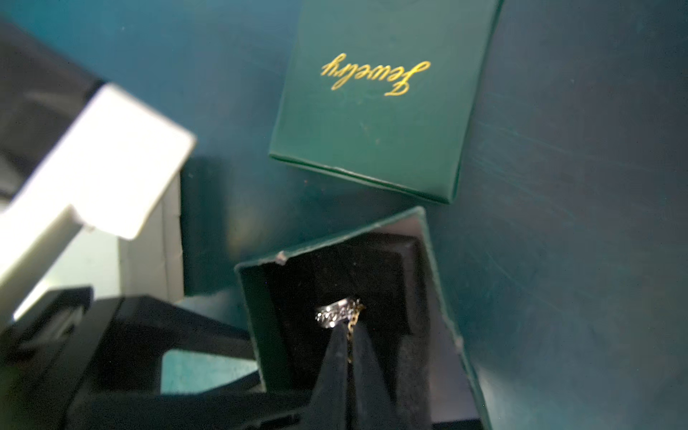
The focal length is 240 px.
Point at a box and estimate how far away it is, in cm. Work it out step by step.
Position in the image: (383, 73)
Endpoints: (291, 59), (472, 101)
Apparent size = √((472 - 291)² + (101 - 59)²) = 186 px
Physical size ≈ 8.0 cm
Depth = focal length × physical size / apparent size = 240 × 8.0 / 186 = 10.3 cm
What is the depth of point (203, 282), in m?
0.147
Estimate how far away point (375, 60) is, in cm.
10.2
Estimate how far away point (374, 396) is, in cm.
6.2
